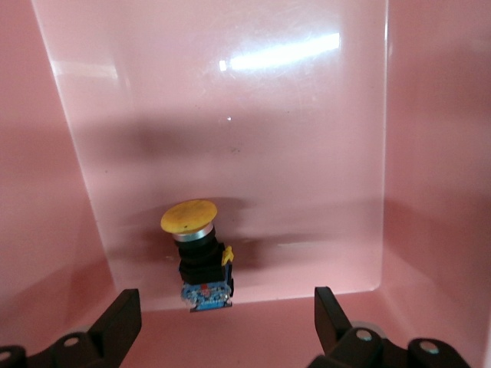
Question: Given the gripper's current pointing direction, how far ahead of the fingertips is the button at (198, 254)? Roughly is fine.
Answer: I'd say 5 centimeters.

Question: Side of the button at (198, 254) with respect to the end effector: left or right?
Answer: Left, judging by the image.

